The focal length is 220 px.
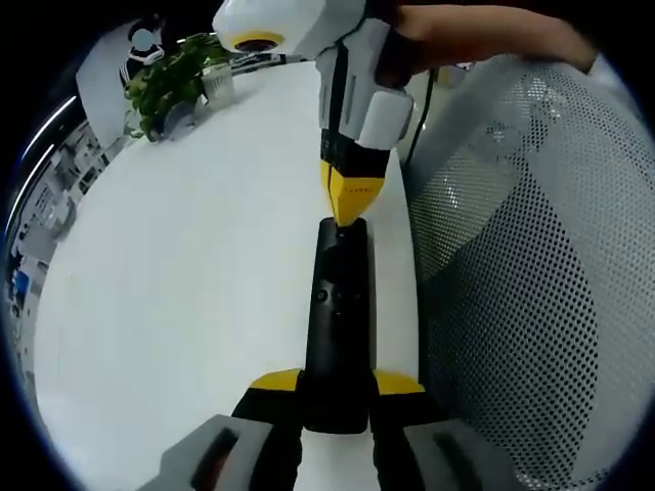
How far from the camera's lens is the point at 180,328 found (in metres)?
0.14

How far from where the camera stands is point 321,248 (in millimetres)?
140

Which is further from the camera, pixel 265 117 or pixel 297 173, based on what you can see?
pixel 265 117

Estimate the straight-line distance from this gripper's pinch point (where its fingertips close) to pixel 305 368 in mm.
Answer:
23

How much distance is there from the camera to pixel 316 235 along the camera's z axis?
0.18 metres

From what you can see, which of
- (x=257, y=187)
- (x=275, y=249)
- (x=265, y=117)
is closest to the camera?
(x=275, y=249)

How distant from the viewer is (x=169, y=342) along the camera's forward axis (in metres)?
0.13

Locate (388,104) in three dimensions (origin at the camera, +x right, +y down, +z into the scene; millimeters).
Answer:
(21, -67, 73)

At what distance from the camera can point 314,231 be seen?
18.3cm

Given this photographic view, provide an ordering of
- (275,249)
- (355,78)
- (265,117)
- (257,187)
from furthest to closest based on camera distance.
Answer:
(265,117) → (257,187) → (275,249) → (355,78)

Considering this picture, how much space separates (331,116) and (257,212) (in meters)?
0.12

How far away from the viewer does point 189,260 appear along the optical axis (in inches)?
6.81

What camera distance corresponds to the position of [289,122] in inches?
11.99

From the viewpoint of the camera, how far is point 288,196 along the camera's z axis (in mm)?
206

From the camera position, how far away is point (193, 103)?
0.34m

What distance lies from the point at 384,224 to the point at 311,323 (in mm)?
107

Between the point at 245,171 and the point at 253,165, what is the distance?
0.56 inches

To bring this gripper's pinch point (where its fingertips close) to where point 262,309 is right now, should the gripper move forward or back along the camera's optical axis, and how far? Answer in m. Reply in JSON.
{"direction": "forward", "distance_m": 0.025}

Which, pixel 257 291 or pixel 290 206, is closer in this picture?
pixel 257 291

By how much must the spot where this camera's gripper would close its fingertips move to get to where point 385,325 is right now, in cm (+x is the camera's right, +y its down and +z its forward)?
(3.4, -0.6, 1.7)

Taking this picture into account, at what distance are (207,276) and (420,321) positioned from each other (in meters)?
0.18

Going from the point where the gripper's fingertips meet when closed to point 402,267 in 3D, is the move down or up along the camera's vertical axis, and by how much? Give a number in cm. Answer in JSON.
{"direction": "up", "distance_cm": 4.6}

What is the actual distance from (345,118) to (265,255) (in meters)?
0.12

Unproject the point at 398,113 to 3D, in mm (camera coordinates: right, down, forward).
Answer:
(26, -65, 76)

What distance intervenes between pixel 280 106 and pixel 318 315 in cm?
43.5

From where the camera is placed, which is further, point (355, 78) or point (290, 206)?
point (290, 206)

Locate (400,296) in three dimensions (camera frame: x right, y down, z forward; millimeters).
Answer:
(45, 25, 151)
